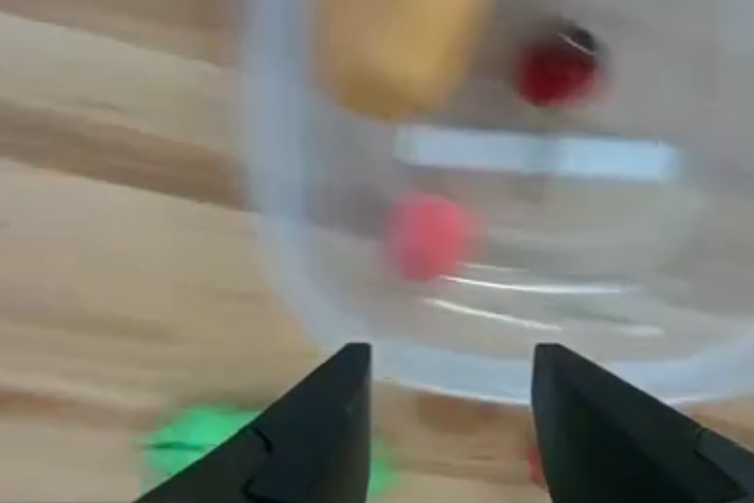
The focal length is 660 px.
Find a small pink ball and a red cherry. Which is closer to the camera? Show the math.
Small pink ball: pixel (428, 240), depth ≈ 21.9 cm
Red cherry: pixel (558, 65), depth ≈ 18.1 cm
Compare the depths: 18.1 < 21.9
Answer: red cherry
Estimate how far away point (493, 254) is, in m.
0.224
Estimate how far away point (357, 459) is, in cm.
8.8
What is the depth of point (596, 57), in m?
0.179
